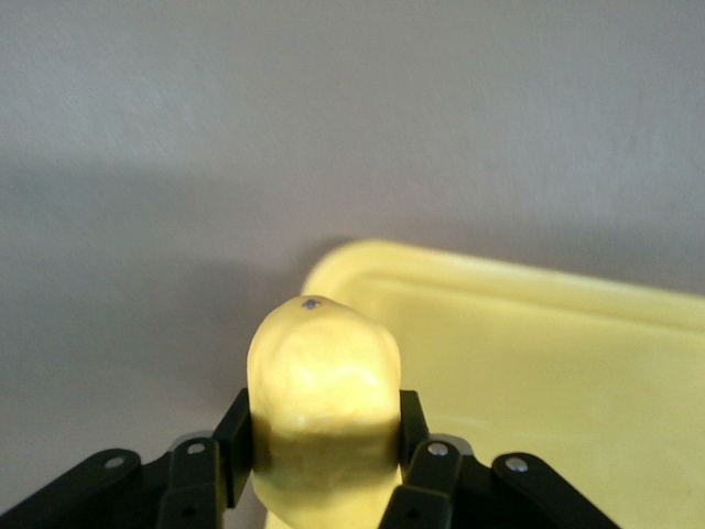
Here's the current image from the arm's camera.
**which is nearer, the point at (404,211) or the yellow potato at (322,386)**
The yellow potato at (322,386) is nearer.

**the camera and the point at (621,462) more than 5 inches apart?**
Yes

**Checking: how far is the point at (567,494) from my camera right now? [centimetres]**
9.6 centimetres from the camera.

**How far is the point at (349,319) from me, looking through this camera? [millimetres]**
About 138 millimetres.

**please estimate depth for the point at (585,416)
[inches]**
Estimated at 8.7 inches.

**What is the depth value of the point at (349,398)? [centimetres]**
The depth is 13.1 centimetres.

